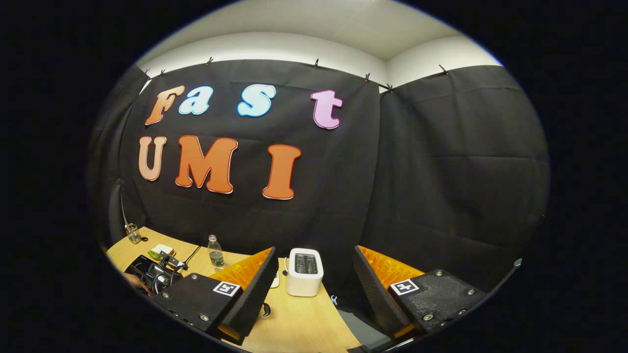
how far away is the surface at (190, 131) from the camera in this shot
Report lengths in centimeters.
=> 56.9 cm
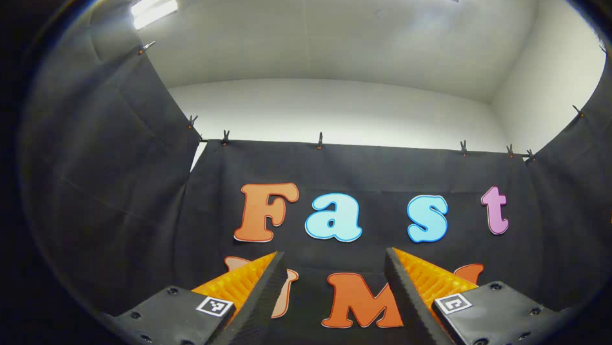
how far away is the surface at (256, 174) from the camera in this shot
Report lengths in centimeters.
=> 82.1 cm
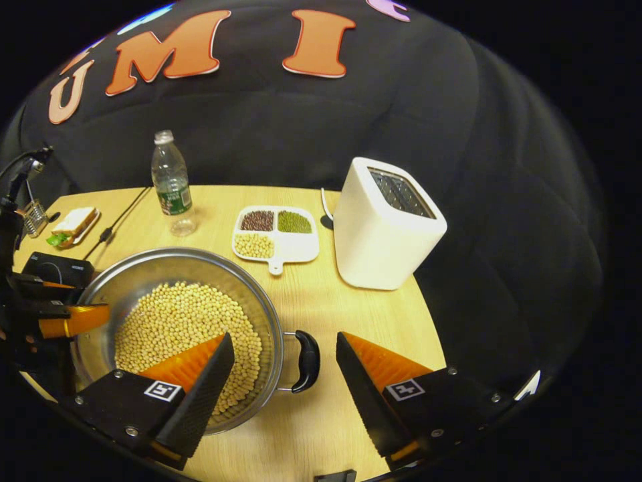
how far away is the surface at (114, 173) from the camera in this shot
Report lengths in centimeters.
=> 41.6 cm
